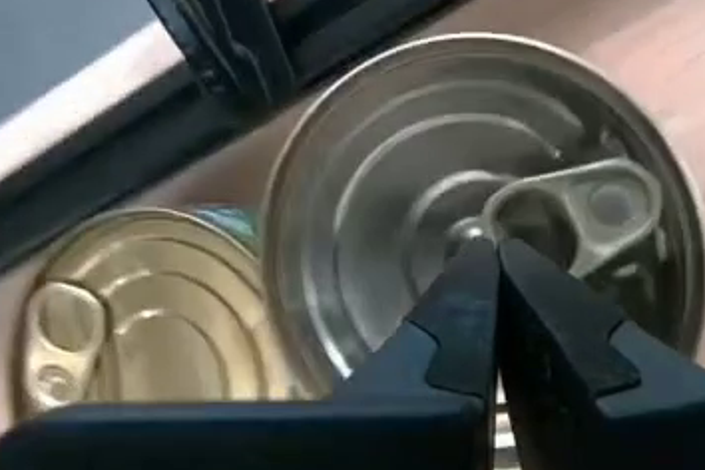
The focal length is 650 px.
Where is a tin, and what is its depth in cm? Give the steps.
Pixel: (453, 124)
Edges: (261, 229), (689, 180)
Apparent span = √((689 − 261)² + (229 − 180)²) = 431 px
Physical span ≈ 8.3 cm
Distance from the camera = focal length × physical span ÷ apparent span = 650 × 8.3 ÷ 431 = 12.5 cm
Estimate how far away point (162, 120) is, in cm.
18.0
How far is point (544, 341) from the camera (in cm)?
7.3
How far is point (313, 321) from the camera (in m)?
0.131
